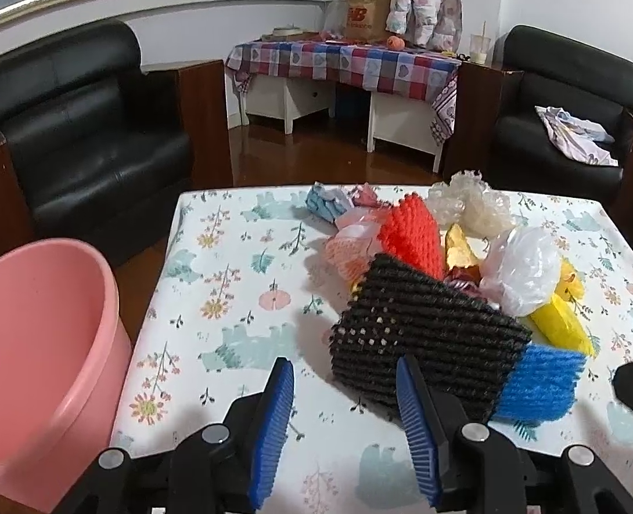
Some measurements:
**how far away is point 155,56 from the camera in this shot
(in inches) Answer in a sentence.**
Point 155,56 sits about 58.0 inches away.

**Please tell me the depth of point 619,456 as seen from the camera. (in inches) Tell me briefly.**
Estimated at 5.4 inches.

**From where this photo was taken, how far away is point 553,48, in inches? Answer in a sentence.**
I'd say 49.6 inches.

